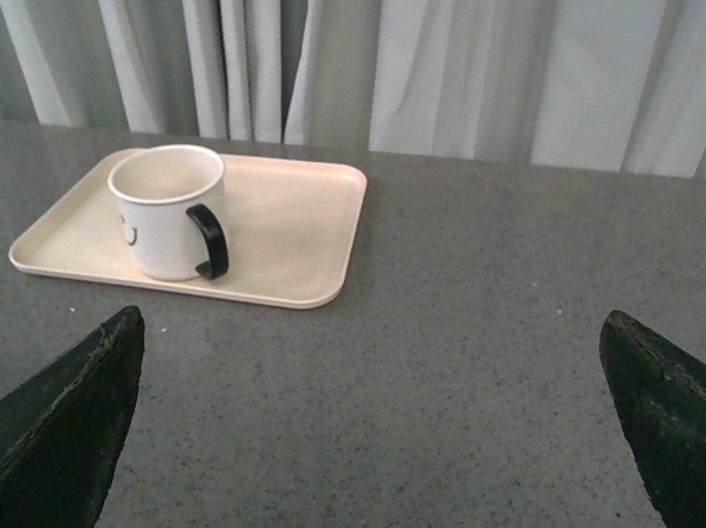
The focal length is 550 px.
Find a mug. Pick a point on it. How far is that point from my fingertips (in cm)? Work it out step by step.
Where the fingertips would meet: at (371, 325), depth ≈ 10.0 cm
Mug: at (178, 180), depth ≈ 50.2 cm
Ahead = object depth - fingertip depth = 50.2 - 10.0 = 40.2 cm
Right of the fingertips ≈ -14.4 cm
Down from the fingertips ≈ -4.2 cm
Distance = √(ahead² + right² + down²) = √(40.2² + (-14.4)² + (-4.2)²) = 42.9 cm
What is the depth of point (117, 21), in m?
0.642
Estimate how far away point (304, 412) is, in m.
0.367
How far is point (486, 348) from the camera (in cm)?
41.1
